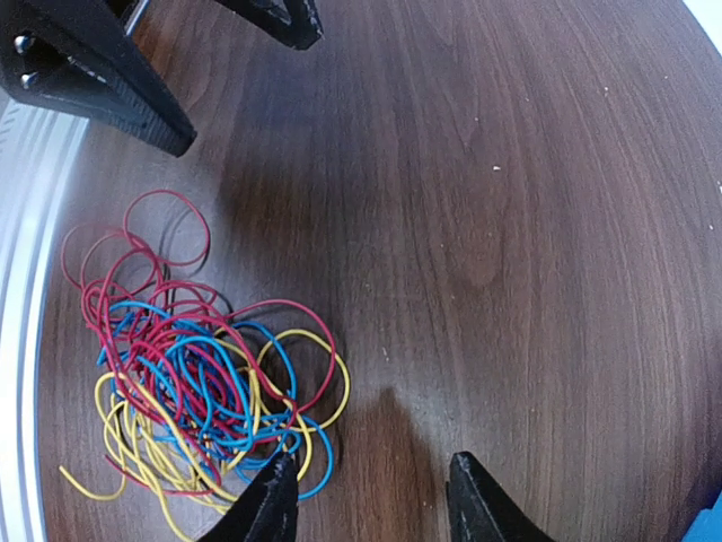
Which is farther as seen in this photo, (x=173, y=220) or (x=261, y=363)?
(x=173, y=220)

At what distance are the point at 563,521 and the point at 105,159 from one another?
36.4cm

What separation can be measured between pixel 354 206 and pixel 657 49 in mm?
389

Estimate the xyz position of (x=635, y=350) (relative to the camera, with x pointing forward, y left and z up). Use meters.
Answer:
(0.191, -0.165, -0.050)

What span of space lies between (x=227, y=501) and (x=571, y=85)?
361 millimetres

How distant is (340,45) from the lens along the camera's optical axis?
0.810ft

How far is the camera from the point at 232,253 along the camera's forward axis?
19.8cm

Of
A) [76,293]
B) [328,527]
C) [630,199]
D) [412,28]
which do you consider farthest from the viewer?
[412,28]

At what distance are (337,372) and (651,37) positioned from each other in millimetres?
466

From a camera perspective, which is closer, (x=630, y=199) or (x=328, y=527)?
(x=328, y=527)

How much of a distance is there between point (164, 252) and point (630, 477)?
30.6 cm

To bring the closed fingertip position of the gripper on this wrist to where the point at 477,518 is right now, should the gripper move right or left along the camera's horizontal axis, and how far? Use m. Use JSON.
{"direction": "right", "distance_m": 0.022}

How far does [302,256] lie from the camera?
199 mm

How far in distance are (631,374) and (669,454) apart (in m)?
0.068

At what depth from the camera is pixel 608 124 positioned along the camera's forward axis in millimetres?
240

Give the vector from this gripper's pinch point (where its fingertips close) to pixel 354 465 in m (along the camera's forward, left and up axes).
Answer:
(0.078, 0.007, -0.041)

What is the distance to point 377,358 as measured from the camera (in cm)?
18.6

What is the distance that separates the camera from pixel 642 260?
20.8cm

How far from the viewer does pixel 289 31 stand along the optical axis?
0.134m

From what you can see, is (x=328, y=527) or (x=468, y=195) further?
(x=468, y=195)

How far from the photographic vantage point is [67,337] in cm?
17.8

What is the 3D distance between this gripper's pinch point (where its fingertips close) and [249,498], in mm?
36

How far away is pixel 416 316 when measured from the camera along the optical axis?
193 mm

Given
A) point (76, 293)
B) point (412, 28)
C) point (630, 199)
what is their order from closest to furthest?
point (76, 293) < point (630, 199) < point (412, 28)

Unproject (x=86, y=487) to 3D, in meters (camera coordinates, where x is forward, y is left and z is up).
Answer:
(0.154, 0.161, -0.126)

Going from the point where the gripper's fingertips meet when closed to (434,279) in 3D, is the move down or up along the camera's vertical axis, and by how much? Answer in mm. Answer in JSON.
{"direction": "up", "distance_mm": 49}

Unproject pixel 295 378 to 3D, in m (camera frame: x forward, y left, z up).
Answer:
(0.163, 0.032, -0.049)
